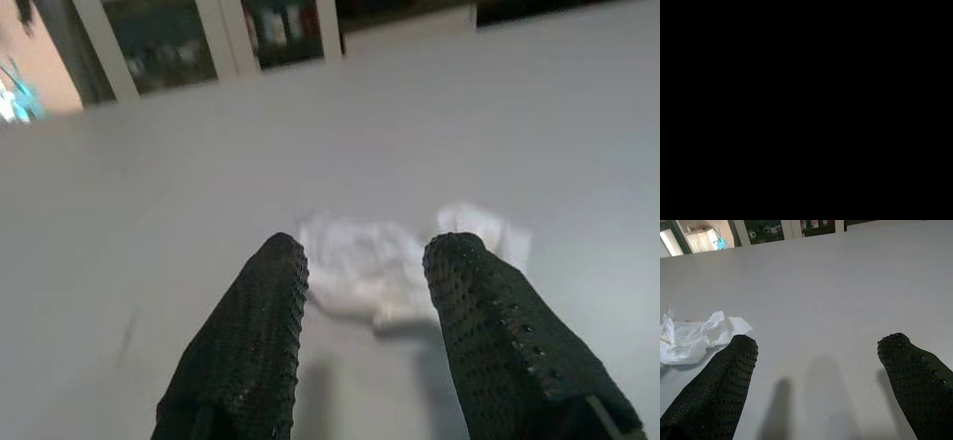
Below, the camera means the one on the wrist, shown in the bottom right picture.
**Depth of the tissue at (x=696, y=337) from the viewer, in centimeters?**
I'd say 16 cm.

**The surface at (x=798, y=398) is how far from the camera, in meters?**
The camera is 0.13 m from the surface at (x=798, y=398).

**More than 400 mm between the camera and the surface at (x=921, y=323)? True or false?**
false

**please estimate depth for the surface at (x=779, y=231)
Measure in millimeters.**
Its depth is about 1002 mm.

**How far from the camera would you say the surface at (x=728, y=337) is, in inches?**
Around 7 in.

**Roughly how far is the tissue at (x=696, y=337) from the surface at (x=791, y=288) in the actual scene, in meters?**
Roughly 0.14 m in a straight line.

